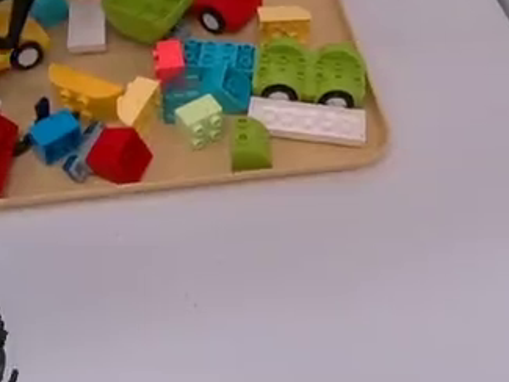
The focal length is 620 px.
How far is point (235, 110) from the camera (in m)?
0.504
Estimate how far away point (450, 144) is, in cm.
51.8
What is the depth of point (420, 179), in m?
0.491
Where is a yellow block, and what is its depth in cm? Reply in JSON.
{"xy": [86, 94], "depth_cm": 46.9}
